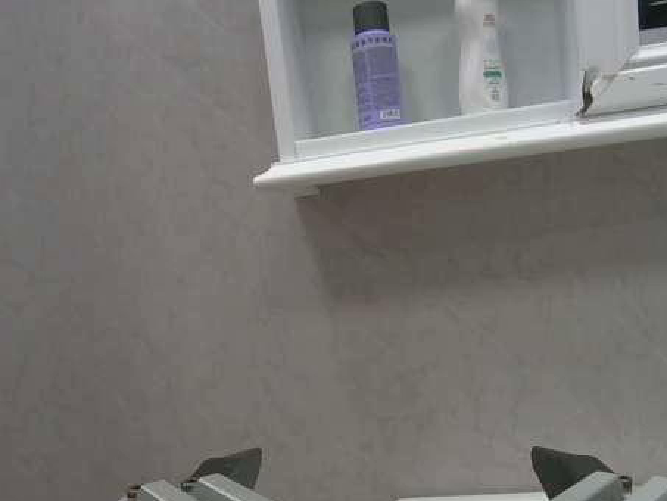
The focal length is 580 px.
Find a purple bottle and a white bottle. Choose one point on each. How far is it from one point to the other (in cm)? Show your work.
Purple bottle: pixel (376, 65), depth ≈ 56.1 cm
White bottle: pixel (480, 40), depth ≈ 56.6 cm
Offset in the image plane ≈ 10.6 cm
Depth offset = 56.6 − 56.1 = 0.5 cm
Distance = √(offset in the image plane² + depth offset²) = √(10.6² + 0.5²) = 10.6 cm
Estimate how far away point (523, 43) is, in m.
0.572
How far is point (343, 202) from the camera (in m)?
0.620
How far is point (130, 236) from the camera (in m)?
0.671
